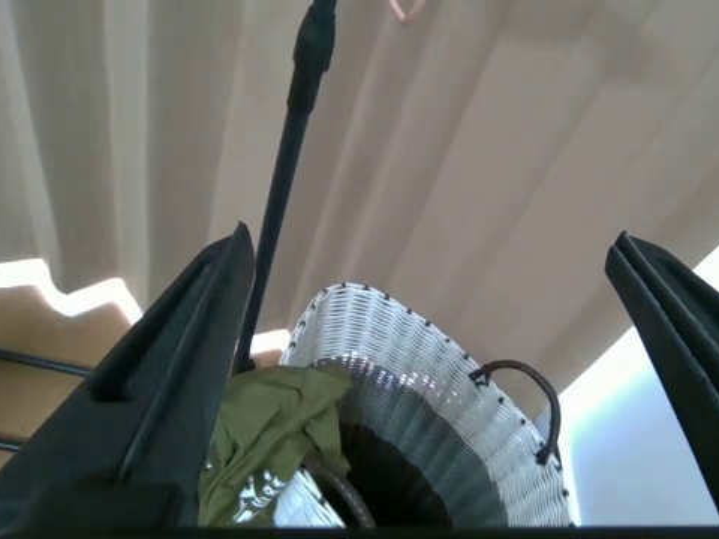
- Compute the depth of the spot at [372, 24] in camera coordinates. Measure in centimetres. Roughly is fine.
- 68 cm
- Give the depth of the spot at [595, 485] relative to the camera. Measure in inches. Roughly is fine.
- 37 in
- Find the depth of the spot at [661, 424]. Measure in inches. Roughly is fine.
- 32 in
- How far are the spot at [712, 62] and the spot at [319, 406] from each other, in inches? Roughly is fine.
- 30 in
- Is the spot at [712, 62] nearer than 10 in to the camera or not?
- no
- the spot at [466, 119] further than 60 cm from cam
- yes
